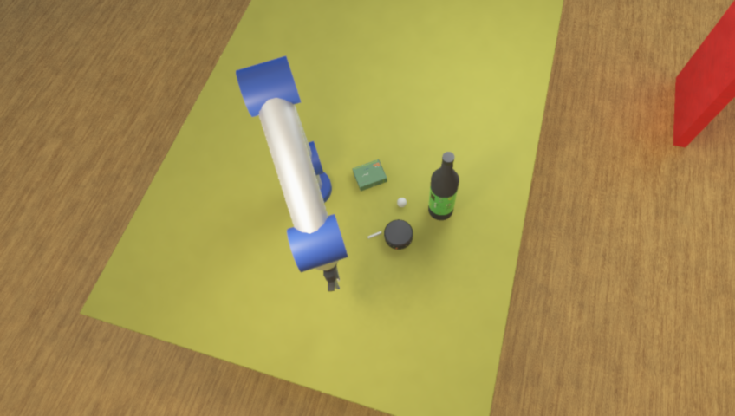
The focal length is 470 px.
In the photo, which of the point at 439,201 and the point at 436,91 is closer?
the point at 439,201

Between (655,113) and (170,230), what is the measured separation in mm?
2178

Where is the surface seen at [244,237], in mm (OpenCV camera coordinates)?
(-374, 89, 1439)

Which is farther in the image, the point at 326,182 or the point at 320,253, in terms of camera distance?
the point at 326,182

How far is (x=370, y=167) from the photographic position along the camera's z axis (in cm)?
147.8

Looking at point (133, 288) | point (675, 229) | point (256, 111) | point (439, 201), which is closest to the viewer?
point (256, 111)

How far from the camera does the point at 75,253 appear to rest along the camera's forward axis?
2.145m

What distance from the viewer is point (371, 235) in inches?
55.16

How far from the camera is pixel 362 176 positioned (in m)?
1.467

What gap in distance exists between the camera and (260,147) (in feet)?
5.170

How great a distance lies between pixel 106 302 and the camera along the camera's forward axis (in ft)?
4.537

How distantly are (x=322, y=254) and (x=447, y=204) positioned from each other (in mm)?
488

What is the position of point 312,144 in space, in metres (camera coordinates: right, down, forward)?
(-0.153, -0.177, 1.306)

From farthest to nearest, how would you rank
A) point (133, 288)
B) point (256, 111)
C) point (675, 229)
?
point (675, 229) → point (133, 288) → point (256, 111)

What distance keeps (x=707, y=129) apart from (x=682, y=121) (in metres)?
0.178

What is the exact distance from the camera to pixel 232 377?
6.093ft

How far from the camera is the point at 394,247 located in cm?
136.7

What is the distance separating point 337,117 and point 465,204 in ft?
1.726

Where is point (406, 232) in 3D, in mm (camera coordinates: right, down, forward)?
(114, 72, 1367)

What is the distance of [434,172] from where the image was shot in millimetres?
1252

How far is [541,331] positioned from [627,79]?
1.357 m

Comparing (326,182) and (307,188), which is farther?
(326,182)

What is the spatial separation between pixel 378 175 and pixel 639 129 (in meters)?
1.459
